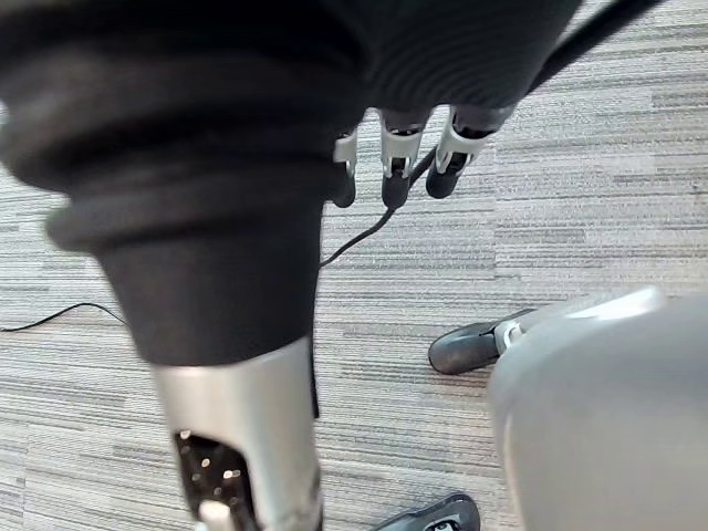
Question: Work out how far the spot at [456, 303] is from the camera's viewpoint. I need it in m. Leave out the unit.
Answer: 0.617

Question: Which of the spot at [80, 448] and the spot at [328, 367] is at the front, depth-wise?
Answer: spot at [328, 367]

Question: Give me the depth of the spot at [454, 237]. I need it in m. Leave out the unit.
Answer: 0.636

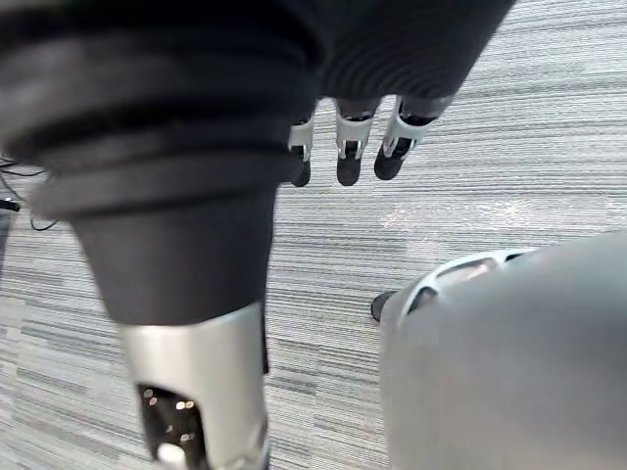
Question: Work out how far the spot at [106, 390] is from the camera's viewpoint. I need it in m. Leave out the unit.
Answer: 0.789

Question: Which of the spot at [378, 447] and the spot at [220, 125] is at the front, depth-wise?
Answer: spot at [220, 125]

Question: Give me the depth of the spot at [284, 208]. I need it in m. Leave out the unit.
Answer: 0.686

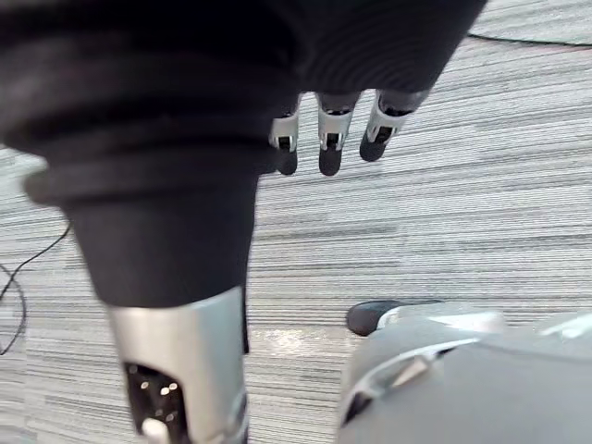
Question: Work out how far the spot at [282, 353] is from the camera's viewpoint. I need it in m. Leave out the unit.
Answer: 0.591

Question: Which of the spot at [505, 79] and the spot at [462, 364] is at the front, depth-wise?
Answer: spot at [462, 364]

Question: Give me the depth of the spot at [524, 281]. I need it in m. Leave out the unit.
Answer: 0.484

